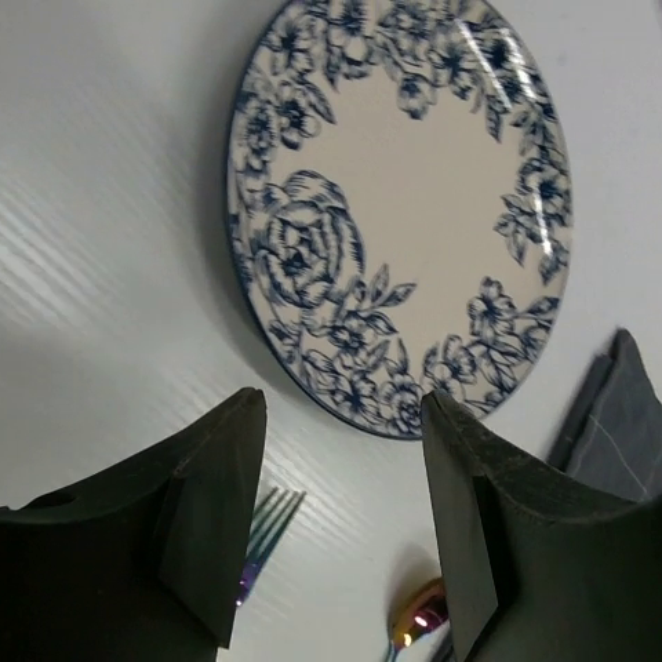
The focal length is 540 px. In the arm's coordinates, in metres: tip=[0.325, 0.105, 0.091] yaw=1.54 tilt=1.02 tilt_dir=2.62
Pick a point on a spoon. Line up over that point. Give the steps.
Spoon: at (422, 613)
Going straight down, the gripper lands at: (221, 374)
Error right in the picture ≈ 0.107 m
Error up in the picture ≈ -0.136 m
Picture right, in the arm's axes = (cos(yaw), sin(yaw)) = (cos(1.54), sin(1.54)) = (0.031, 1.000)
Picture up, in the arm's axes = (-sin(yaw), cos(yaw)) = (-1.000, 0.031)
Move = error right × picture right + error up × picture up = 0.107 × (0.031, 1.000) + (-0.136) × (-1.000, 0.031) = (0.139, 0.103) m
New position = tip + move = (0.325, 0.105) + (0.139, 0.103) = (0.464, 0.208) m
Length of the move = √(0.139² + 0.103²) = 0.173 m
Lined up before the move (within 0.02 m)? 0.173 ≥ 0.02, so no
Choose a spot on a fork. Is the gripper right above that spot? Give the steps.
Fork: at (275, 510)
Going straight down, the gripper lands at: (221, 374)
Error right in the picture ≈ 0.024 m
Error up in the picture ≈ -0.062 m
Picture right, in the arm's axes = (cos(yaw), sin(yaw)) = (cos(1.54), sin(1.54)) = (0.031, 1.000)
Picture up, in the arm's axes = (-sin(yaw), cos(yaw)) = (-1.000, 0.031)
Move = error right × picture right + error up × picture up = 0.024 × (0.031, 1.000) + (-0.062) × (-1.000, 0.031) = (0.063, 0.022) m
New position = tip + move = (0.325, 0.105) + (0.063, 0.022) = (0.388, 0.127) m
Length of the move = √(0.063² + 0.022²) = 0.067 m
Lined up (within 0.02 m)? 0.067 ≥ 0.02, so no
